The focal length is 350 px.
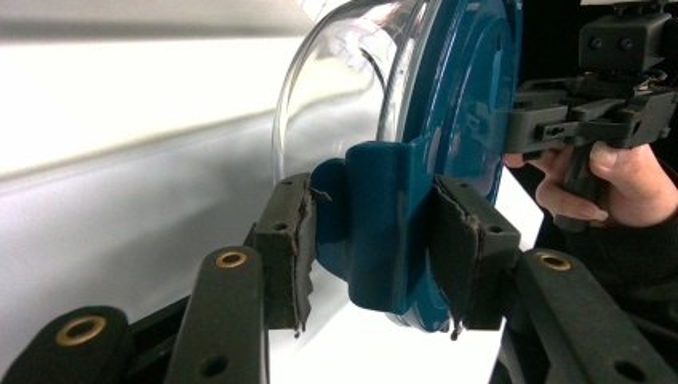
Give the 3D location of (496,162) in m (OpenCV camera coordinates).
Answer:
(0.085, -0.016, 0.187)

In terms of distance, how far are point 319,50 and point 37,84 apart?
0.151 m

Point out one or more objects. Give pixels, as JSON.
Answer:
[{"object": "glass bowl", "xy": [336, 103]}]

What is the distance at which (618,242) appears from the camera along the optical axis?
0.272 meters

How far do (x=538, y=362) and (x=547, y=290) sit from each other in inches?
0.52

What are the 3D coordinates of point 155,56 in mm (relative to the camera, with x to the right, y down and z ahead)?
(-124, -92, 233)

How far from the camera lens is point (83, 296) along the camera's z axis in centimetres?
15.5

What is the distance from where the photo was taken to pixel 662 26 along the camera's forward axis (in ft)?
0.658

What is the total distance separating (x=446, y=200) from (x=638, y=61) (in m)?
0.208

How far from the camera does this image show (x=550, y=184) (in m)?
0.265

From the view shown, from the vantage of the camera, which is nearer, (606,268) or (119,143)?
(119,143)

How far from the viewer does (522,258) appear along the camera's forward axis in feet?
0.228

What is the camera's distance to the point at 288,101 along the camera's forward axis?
155 millimetres

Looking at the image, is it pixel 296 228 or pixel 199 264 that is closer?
pixel 296 228

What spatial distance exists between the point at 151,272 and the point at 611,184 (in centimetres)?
29.8

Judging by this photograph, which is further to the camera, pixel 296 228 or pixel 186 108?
pixel 186 108

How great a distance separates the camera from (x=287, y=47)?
0.328 meters

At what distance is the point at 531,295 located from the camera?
0.062 m
